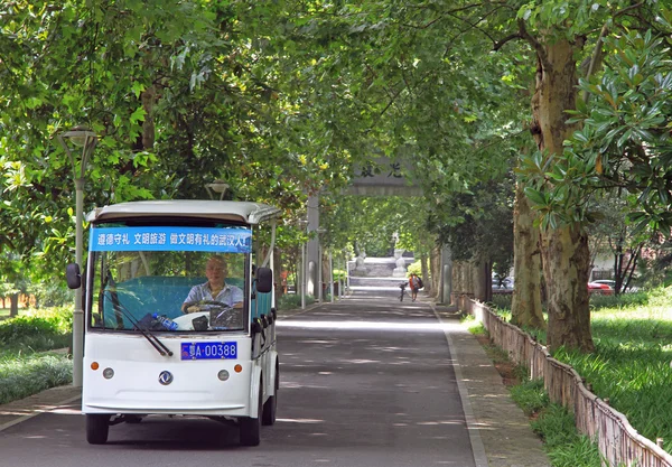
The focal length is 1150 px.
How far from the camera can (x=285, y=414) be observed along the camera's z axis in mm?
14953

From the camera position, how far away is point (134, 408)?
1157 cm

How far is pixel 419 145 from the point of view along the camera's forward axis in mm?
23047

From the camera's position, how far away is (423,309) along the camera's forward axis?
57656mm

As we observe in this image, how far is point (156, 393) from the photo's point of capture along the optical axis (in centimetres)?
1156

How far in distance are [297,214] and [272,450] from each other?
45.8 metres

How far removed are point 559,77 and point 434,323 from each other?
77.3ft

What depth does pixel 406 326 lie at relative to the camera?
39562 millimetres

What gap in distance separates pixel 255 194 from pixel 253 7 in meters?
11.0

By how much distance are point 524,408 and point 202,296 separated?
17.6 feet

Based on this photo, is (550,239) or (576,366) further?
(550,239)

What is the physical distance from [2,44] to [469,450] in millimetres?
7423

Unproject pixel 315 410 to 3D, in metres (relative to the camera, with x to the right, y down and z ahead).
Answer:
(-0.28, 2.38, 15.45)

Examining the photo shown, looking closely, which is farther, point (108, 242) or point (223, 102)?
point (223, 102)

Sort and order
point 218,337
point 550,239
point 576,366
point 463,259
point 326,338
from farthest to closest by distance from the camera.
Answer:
point 463,259, point 326,338, point 550,239, point 576,366, point 218,337

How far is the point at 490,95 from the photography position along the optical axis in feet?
79.8

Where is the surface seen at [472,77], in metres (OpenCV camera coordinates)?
(2.73, -3.12, 23.00)

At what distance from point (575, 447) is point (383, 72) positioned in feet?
37.8

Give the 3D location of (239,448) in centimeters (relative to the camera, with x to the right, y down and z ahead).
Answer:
(-102, 226, 1203)

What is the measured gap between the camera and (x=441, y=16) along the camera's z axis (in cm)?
1806

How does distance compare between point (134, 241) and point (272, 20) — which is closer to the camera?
point (134, 241)

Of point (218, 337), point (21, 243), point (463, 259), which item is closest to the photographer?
point (218, 337)

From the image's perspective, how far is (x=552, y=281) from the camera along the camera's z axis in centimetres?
1953
